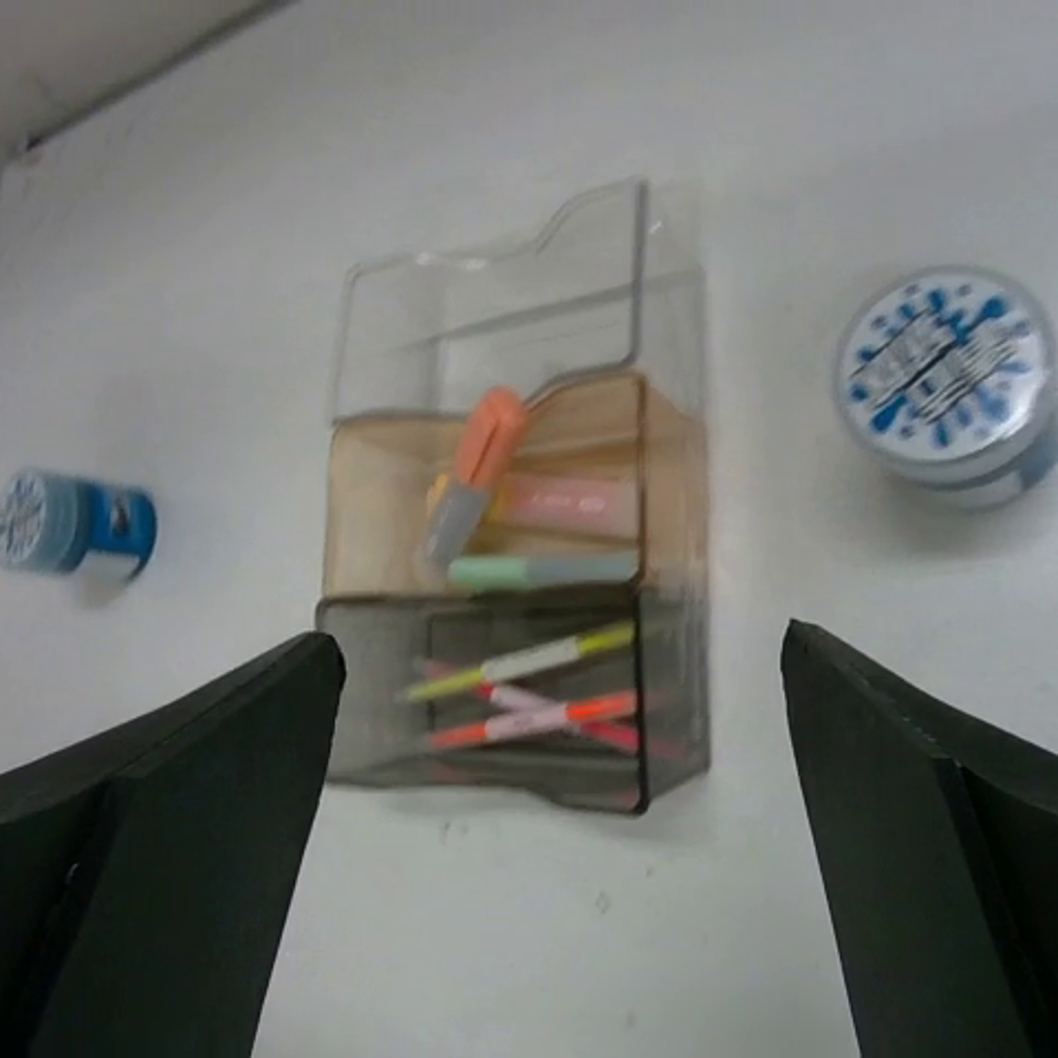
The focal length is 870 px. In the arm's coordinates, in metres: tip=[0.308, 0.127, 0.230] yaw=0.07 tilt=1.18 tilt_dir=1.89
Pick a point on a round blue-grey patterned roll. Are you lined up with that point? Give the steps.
Round blue-grey patterned roll: pixel (951, 391)
Going straight down, the gripper lands at: (871, 699)
Error right in the picture ≈ 0.049 m
Error up in the picture ≈ 0.085 m
Picture right, in the arm's axes = (cos(yaw), sin(yaw)) = (cos(0.07), sin(0.07)) = (0.998, 0.070)
Picture up, in the arm's axes = (-sin(yaw), cos(yaw)) = (-0.070, 0.998)
Move = error right * picture right + error up * picture up = 0.049 * (0.998, 0.070) + 0.085 * (-0.070, 0.998) = (0.043, 0.088) m
New position = tip + move = (0.308, 0.127) + (0.043, 0.088) = (0.351, 0.215) m
Length of the move = sqrt(0.043^2 + 0.088^2) = 0.098 m
Lined up (within 0.02 m)? 0.098 >= 0.02, so no
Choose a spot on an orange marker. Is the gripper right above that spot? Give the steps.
Orange marker: pixel (494, 428)
Going straight down, the gripper lands at: (871, 699)
Error right in the picture ≈ -0.123 m
Error up in the picture ≈ 0.110 m
Picture right, in the arm's axes = (cos(yaw), sin(yaw)) = (cos(0.07), sin(0.07)) = (0.998, 0.070)
Picture up, in the arm's axes = (-sin(yaw), cos(yaw)) = (-0.070, 0.998)
Move = error right * picture right + error up * picture up = -0.123 * (0.998, 0.070) + 0.110 * (-0.070, 0.998) = (-0.130, 0.101) m
New position = tip + move = (0.308, 0.127) + (-0.130, 0.101) = (0.178, 0.228) m
Length of the move = sqrt((-0.130)^2 + 0.101^2) = 0.165 m
Lined up (within 0.02 m)? 0.165 >= 0.02, so no
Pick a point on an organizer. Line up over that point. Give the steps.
Organizer: pixel (578, 314)
Going straight down, the gripper lands at: (871, 699)
Error right in the picture ≈ -0.119 m
Error up in the picture ≈ 0.186 m
Picture right, in the arm's axes = (cos(yaw), sin(yaw)) = (cos(0.07), sin(0.07)) = (0.998, 0.070)
Picture up, in the arm's axes = (-sin(yaw), cos(yaw)) = (-0.070, 0.998)
Move = error right * picture right + error up * picture up = -0.119 * (0.998, 0.070) + 0.186 * (-0.070, 0.998) = (-0.132, 0.177) m
New position = tip + move = (0.308, 0.127) + (-0.132, 0.177) = (0.176, 0.304) m
Length of the move = sqrt((-0.132)^2 + 0.177^2) = 0.221 m
Lined up before moving (within 0.02 m)? 0.221 >= 0.02, so no
